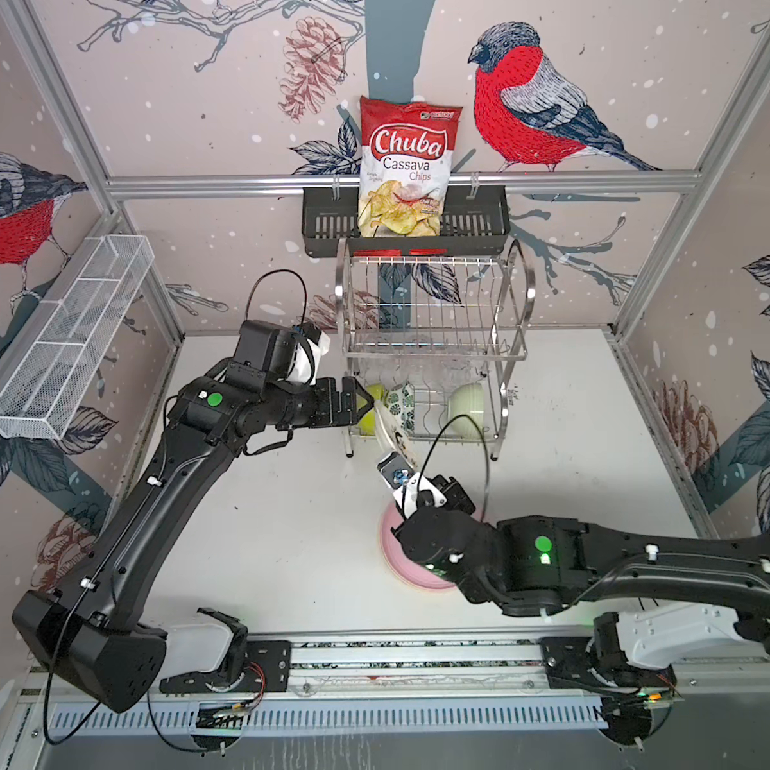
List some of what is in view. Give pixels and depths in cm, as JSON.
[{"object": "white wire mesh shelf", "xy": [50, 369], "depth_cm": 74.8}, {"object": "red Chuba chips bag", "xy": [409, 150], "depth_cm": 84.4}]
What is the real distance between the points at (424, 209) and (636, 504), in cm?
70.8
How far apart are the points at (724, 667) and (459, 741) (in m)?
0.45
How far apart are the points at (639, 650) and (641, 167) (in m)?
0.88
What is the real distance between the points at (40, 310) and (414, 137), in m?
0.70
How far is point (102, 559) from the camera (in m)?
0.41
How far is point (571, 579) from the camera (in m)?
0.43
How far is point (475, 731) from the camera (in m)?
0.70
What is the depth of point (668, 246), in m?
1.06
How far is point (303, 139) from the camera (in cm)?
91.1
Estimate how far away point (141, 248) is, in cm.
89.9
